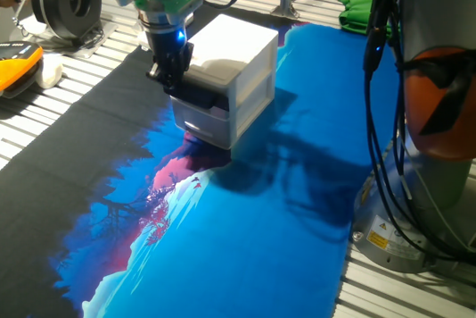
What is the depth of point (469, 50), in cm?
45.2
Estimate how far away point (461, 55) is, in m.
0.457
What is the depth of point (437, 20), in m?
0.461
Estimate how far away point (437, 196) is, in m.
0.643
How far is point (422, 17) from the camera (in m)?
0.472
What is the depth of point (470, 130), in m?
0.478
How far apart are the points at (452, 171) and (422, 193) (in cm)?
13.5
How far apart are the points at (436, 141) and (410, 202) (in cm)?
18.6
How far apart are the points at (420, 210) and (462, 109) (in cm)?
23.7
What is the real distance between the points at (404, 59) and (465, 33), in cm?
7.9
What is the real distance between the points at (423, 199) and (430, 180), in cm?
3.2
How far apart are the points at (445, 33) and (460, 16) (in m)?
0.022
